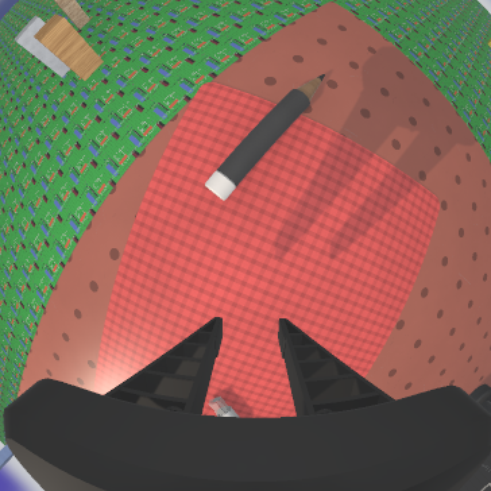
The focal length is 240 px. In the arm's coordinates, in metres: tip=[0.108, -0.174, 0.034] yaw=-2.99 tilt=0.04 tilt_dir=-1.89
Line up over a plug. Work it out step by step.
Plug: at (221, 408)
Where the gripper would land: (249, 308)
Offset right in the image ≈ -0.024 m
Offset up in the image ≈ -0.095 m
Image right, in the arm's axes = (cos(yaw), sin(yaw)) = (cos(-2.99), sin(-2.99)) = (-0.989, -0.151)
Image up, in the arm's axes = (-sin(yaw), cos(yaw)) = (0.151, -0.989)
Move = offset right · image right + offset up · image up = -0.024 · (-0.989, -0.151) + (-0.095) · (0.151, -0.989) = (0.009, 0.098) m
New position = tip + move = (0.108, -0.174) + (0.009, 0.098) = (0.117, -0.076) m
Distance to move = √(0.009² + 0.098²) = 0.098 m
Lined up before moving (within 0.02 m)? 0.098 ≥ 0.02, so no
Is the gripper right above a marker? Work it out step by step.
Marker: at (261, 139)
Where the gripper would land: (249, 308)
Offset right in the image ≈ 0.004 m
Offset up in the image ≈ 0.121 m
Image right, in the arm's axes = (cos(yaw), sin(yaw)) = (cos(-2.99), sin(-2.99)) = (-0.989, -0.151)
Image up, in the arm's axes = (-sin(yaw), cos(yaw)) = (0.151, -0.989)
Move = offset right · image right + offset up · image up = 0.004 · (-0.989, -0.151) + 0.121 · (0.151, -0.989) = (0.014, -0.120) m
New position = tip + move = (0.108, -0.174) + (0.014, -0.120) = (0.122, -0.294) m
Distance to move = √(0.014² + (-0.120)²) = 0.121 m
Lined up (within 0.02 m)? 0.121 ≥ 0.02, so no
